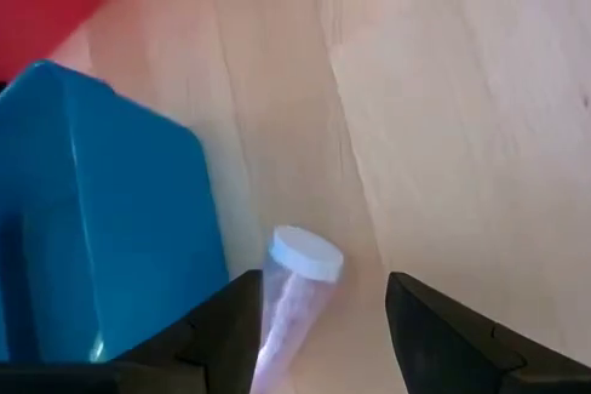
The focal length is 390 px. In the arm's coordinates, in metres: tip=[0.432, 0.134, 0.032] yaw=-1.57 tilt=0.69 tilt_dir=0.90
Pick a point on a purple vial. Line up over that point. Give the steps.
Purple vial: pixel (290, 308)
Going straight down, the gripper lands at: (370, 282)
Error right in the picture ~ -0.021 m
Error up in the picture ~ -0.008 m
Picture right, in the arm's axes = (cos(yaw), sin(yaw)) = (cos(-1.57), sin(-1.57)) = (0.001, -1.000)
Picture up, in the arm's axes = (-sin(yaw), cos(yaw)) = (1.000, 0.001)
Move = error right * picture right + error up * picture up = -0.021 * (0.001, -1.000) + (-0.008) * (1.000, 0.001) = (-0.008, 0.021) m
Target = tip + move = (0.432, 0.134) + (-0.008, 0.021) = (0.424, 0.155) m
Distance to move = sqrt((-0.008)**2 + 0.021**2) = 0.022 m
Lined up before the move (within 0.02 m)? 0.022 >= 0.02, so no
